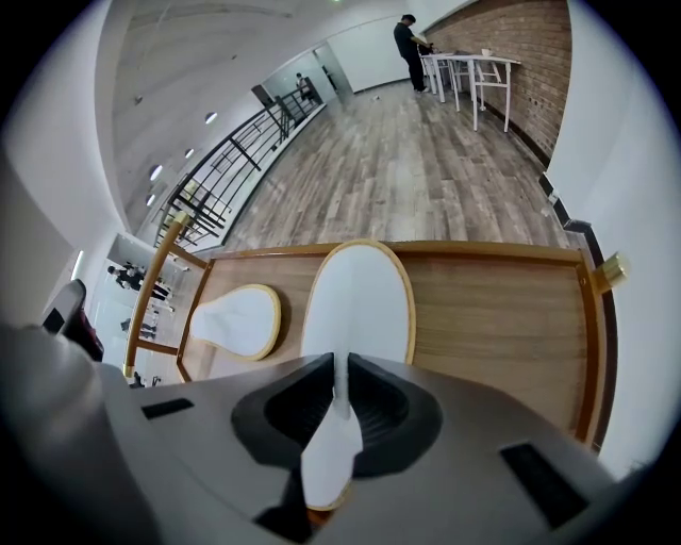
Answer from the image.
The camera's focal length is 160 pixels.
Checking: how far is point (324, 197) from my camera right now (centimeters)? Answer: 140.7 cm
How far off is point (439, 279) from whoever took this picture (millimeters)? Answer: 128 mm
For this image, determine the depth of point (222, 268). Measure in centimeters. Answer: 31.4 cm
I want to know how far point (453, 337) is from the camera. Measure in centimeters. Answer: 10.7 cm
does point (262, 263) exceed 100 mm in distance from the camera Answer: yes
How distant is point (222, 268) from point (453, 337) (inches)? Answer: 16.3 in
